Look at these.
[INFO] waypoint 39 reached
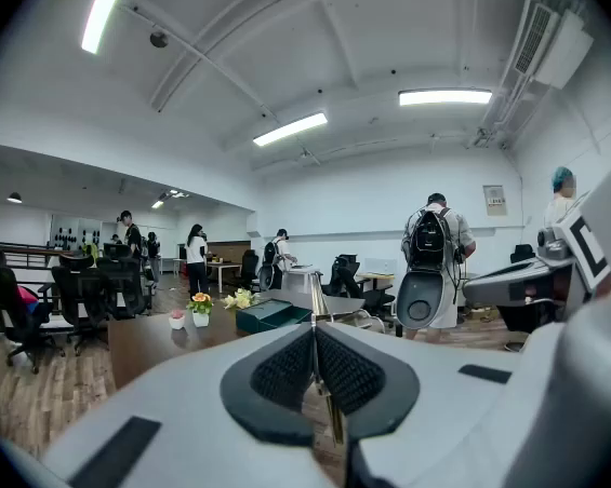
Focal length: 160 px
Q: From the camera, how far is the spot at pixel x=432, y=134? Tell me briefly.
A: The spot at pixel x=432, y=134 sits about 2.0 metres away.
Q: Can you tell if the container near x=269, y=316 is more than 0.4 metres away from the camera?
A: yes
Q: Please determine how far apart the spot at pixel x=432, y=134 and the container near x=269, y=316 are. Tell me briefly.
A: Best guess: 3.4 metres.
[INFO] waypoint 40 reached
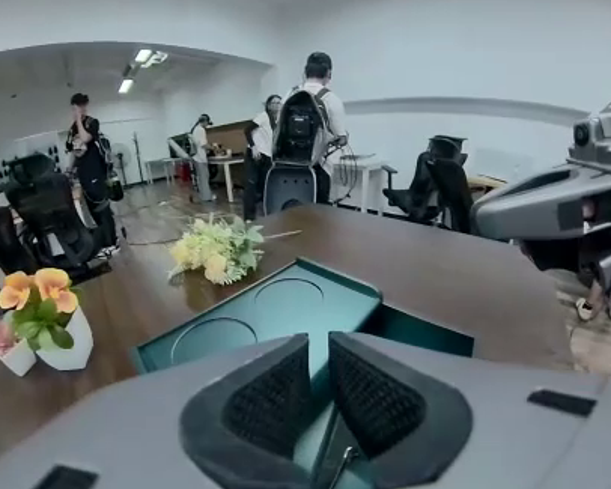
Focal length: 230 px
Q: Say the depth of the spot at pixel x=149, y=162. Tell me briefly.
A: Around 4.5 metres.
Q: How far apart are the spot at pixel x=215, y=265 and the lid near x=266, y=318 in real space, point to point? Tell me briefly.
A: My estimate is 0.2 metres.
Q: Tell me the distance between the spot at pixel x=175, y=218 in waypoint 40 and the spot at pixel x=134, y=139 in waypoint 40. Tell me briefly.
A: Around 3.0 metres.
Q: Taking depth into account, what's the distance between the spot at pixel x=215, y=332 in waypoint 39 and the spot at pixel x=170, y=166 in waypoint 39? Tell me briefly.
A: About 2.9 metres.
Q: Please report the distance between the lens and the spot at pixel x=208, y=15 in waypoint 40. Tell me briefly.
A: It's about 1.7 metres away.
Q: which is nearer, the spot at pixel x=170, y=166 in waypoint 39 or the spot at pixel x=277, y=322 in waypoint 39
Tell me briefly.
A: Should be the spot at pixel x=277, y=322 in waypoint 39.
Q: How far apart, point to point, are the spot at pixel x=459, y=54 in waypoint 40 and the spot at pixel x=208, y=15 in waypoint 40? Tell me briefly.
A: Looks like 2.7 metres.
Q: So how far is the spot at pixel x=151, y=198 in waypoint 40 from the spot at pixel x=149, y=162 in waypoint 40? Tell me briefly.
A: 1.1 metres or so.
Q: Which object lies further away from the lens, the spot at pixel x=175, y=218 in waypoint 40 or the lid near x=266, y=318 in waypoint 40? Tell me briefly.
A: The more distant is the spot at pixel x=175, y=218 in waypoint 40.
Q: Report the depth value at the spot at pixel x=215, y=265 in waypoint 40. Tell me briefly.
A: I'd estimate 0.4 metres.
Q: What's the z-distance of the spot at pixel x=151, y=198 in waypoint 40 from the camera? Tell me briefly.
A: Roughly 4.1 metres from the viewpoint.
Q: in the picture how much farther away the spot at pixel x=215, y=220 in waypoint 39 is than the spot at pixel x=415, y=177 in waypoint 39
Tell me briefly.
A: The spot at pixel x=215, y=220 in waypoint 39 is 2.3 metres farther back.
